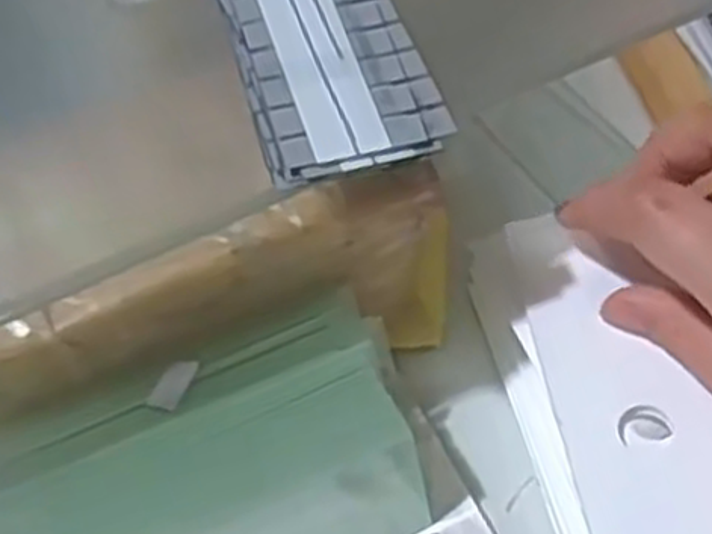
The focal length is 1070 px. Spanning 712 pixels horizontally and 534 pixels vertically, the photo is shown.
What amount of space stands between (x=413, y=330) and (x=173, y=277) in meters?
0.102

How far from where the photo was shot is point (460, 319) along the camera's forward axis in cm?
38.8

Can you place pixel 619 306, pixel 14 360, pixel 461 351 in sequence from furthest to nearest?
pixel 461 351, pixel 619 306, pixel 14 360

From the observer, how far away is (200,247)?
0.315m

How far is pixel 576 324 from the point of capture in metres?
0.343

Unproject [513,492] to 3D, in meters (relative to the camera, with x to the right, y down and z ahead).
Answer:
(0.054, 0.077, 0.357)

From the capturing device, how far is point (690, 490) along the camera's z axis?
31.2 centimetres

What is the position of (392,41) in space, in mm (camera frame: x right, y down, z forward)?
(11, -62, 305)

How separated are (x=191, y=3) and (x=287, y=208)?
0.067 meters

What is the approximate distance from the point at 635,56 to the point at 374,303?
0.170 meters

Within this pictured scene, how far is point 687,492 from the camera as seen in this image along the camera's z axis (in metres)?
0.312

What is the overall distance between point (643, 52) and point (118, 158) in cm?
23.2

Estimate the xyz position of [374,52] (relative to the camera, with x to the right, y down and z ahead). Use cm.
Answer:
(0.6, -5.8, 30.3)

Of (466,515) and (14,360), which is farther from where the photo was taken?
(466,515)

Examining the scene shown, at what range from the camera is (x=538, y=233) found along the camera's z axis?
1.175ft

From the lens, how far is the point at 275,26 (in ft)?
1.007

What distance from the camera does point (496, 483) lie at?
359 mm

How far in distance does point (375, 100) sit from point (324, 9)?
0.113ft

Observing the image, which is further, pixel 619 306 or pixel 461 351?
pixel 461 351

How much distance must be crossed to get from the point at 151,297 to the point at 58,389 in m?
0.038

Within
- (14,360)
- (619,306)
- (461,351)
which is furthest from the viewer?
(461,351)

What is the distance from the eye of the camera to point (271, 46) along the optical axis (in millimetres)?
303

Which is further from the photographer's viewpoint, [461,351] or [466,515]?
[461,351]
